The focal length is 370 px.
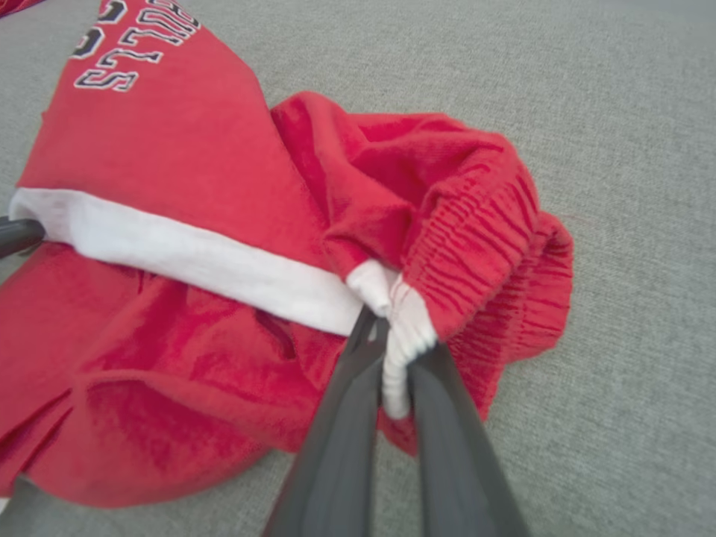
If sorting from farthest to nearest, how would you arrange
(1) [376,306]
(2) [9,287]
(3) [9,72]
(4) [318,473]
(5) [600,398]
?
(3) [9,72]
(2) [9,287]
(5) [600,398]
(1) [376,306]
(4) [318,473]

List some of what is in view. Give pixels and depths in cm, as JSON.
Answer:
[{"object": "elastic waistband", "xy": [479, 239], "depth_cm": 7.7}]

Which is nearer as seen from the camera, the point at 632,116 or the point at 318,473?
the point at 318,473

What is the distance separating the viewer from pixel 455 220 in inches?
3.06

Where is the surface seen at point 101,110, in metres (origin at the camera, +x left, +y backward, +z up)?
(0.093, -0.136, 0.057)

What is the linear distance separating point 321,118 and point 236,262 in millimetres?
54

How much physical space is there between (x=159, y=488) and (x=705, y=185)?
0.222m

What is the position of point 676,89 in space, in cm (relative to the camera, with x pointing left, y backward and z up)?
(-15.8, -16.6, 8.9)

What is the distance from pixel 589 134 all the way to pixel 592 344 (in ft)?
0.325

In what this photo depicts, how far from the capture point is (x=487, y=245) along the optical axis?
3.03 inches

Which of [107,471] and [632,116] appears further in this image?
[632,116]

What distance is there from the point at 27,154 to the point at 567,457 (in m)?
0.297

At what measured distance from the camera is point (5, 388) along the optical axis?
4.95 inches

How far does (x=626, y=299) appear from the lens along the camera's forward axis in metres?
0.119

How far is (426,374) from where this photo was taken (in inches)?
2.78

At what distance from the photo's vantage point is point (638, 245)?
0.128 m

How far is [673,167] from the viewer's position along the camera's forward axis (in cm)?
14.2

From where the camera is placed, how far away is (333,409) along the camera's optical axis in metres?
0.066
